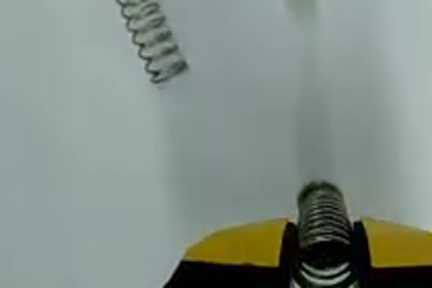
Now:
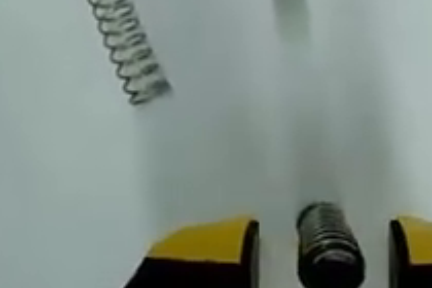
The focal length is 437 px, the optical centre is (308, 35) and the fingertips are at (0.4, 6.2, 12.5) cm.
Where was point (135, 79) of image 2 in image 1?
[156, 59]
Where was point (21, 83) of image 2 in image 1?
[46, 66]
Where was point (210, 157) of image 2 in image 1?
[227, 135]
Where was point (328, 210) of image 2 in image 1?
[327, 195]
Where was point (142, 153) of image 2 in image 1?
[163, 131]
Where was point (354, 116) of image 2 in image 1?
[361, 98]
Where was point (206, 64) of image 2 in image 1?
[223, 46]
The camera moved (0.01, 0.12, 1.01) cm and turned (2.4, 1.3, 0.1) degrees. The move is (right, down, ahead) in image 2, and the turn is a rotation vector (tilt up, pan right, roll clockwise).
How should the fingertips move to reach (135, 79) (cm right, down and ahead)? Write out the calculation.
Match in image 1: (156, 59)
Lens distortion: too large to triangulate
Depth ≈ 14.9 cm
Right of the camera ≈ -6.3 cm
Down from the camera ≈ 1.6 cm
Offset = (right, down, depth) − fingertips = (-6.3, 1.6, 14.9) − (0.4, 6.2, 12.5) = (-6.7, -4.6, 2.4) cm
If I closed now, would that point be between the fingertips? no
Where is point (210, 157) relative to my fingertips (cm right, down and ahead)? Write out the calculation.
Match in image 1: (227, 135)
Lens distortion: small
Without the rotation = (227, 135) rotated by (-2.4, -1.3, -0.1) degrees = (216, 155)
Shift in x = 216 − 210 = 6 px, too small to triangulate
Depth ≈ 14.3 cm
Right of the camera ≈ -3.3 cm
Down from the camera ≈ 4.2 cm
Offset = (right, down, depth) − fingertips = (-3.3, 4.2, 14.3) − (0.4, 6.2, 12.5) = (-3.7, -2.0, 1.8) cm
If I closed now, would that point be between the fingertips? no
